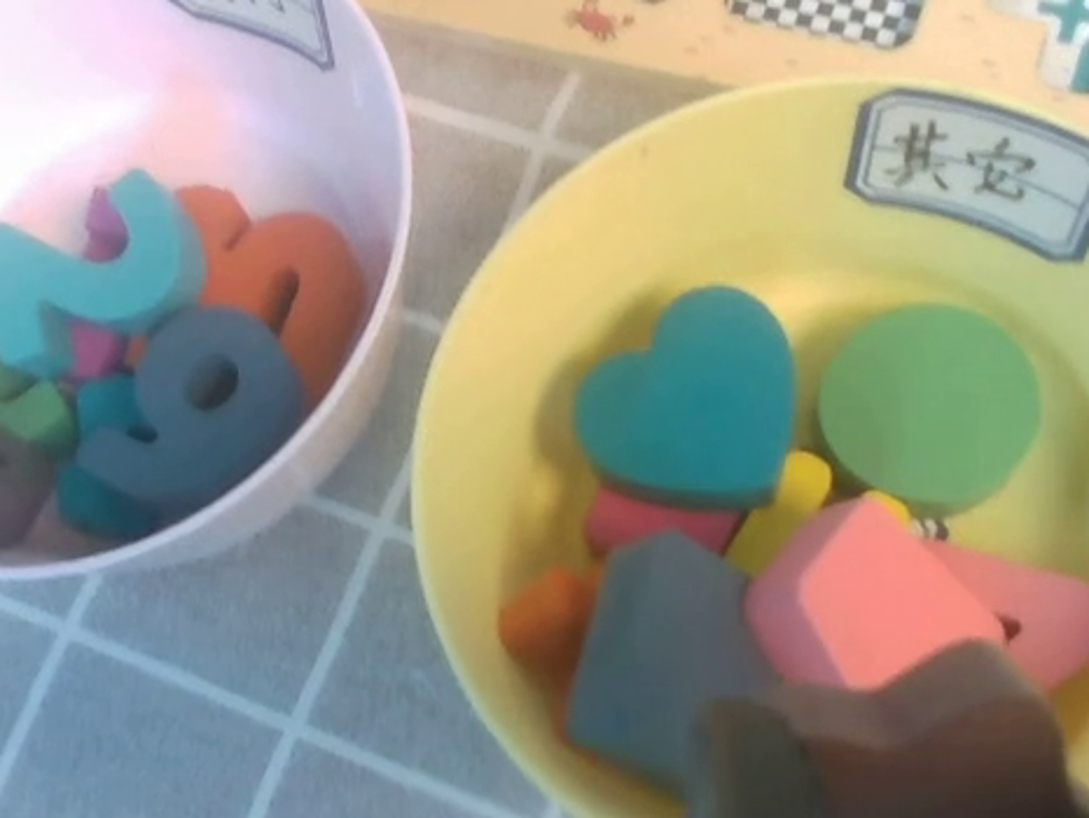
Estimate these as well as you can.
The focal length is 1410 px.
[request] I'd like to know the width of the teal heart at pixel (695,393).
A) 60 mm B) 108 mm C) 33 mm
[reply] C
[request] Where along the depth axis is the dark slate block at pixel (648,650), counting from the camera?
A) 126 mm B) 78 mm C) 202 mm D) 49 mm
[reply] C
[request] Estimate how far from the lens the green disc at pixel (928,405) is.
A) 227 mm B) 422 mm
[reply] A
